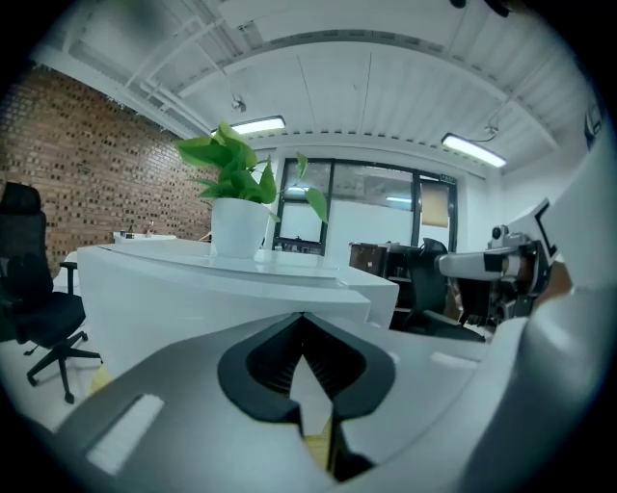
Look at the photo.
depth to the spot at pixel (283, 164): 8.7 feet
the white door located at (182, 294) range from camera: 0.3 feet
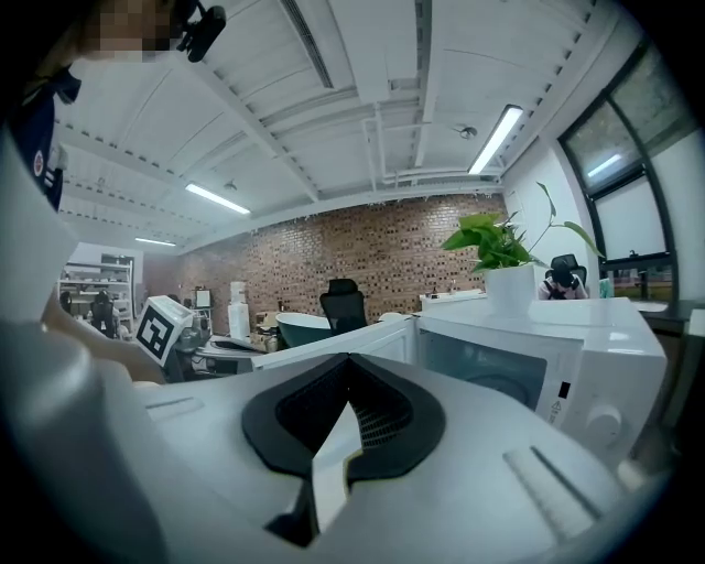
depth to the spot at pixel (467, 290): 7.6 feet
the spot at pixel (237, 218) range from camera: 11.2 feet
